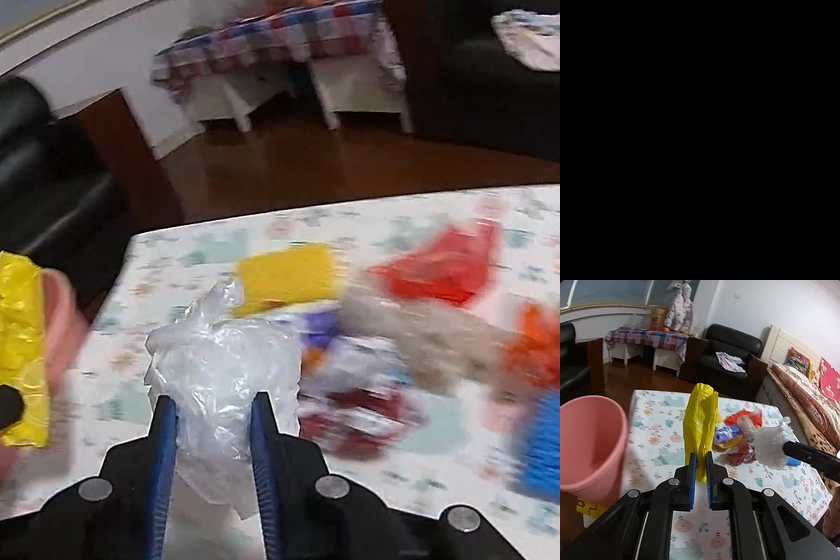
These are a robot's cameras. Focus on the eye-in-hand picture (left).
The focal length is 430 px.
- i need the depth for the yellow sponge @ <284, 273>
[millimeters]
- Somewhere near 331 mm.
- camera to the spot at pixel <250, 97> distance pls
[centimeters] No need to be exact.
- It's 205 cm away.
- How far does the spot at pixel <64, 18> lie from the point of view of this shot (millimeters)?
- I'd estimate 1539 mm.
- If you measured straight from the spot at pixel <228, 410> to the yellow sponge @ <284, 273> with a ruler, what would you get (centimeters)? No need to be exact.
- It comes to 21 cm.
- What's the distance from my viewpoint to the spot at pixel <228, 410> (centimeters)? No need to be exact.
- 12 cm, roughly.
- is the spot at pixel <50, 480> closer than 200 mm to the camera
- Nope
